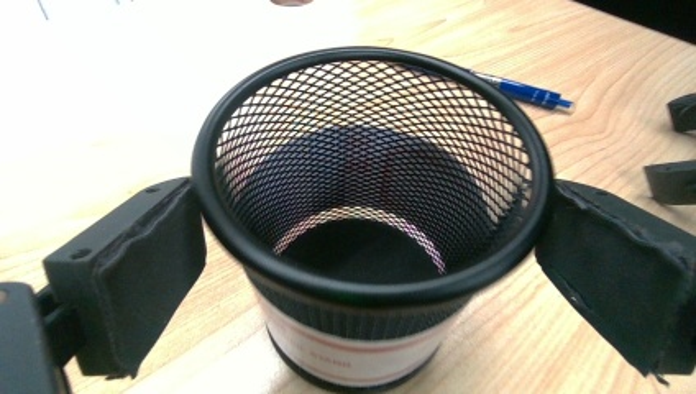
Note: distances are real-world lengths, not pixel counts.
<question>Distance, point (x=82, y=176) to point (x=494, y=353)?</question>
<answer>0.242 m.</answer>
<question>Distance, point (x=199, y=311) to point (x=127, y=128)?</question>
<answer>0.150 m.</answer>
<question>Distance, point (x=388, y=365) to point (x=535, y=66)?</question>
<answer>0.288 m.</answer>
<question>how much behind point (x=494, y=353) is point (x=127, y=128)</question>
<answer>0.088 m.</answer>
